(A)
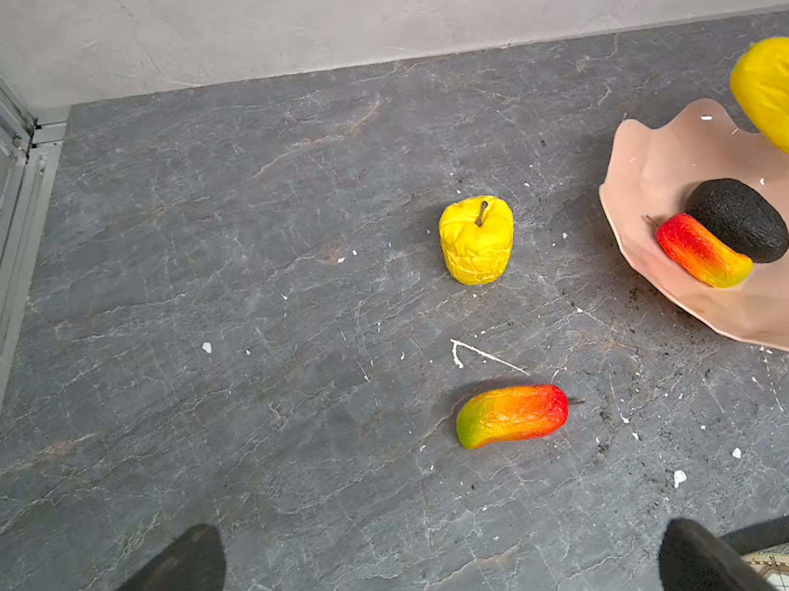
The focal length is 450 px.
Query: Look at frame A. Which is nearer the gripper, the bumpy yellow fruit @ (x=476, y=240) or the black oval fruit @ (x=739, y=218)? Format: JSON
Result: {"result": "bumpy yellow fruit"}
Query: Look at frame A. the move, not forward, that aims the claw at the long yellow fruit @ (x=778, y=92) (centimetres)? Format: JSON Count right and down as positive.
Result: {"right_cm": 24.2, "down_cm": -6.7}
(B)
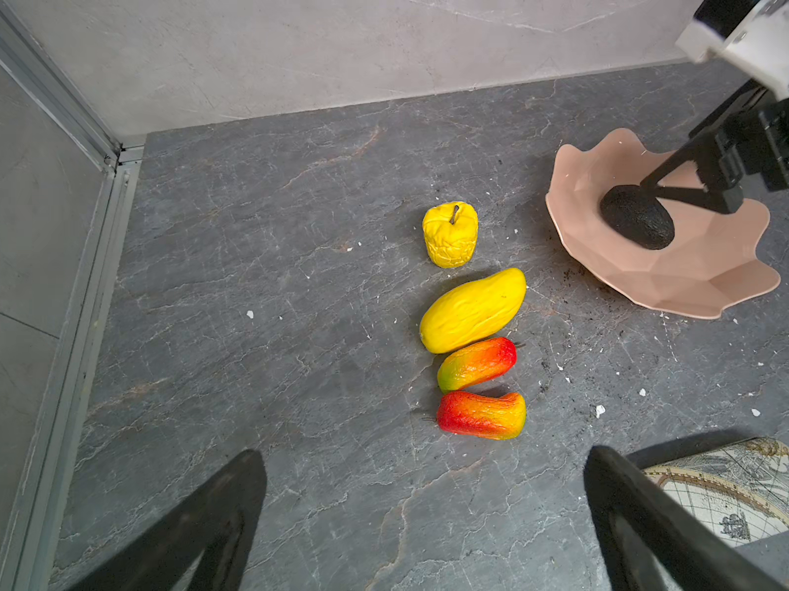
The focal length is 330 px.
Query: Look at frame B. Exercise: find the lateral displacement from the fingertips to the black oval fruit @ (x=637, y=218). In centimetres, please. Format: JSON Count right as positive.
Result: {"right_cm": 25.6}
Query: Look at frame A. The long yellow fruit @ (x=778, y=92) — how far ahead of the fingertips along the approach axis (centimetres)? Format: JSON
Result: {"result_cm": 28.2}
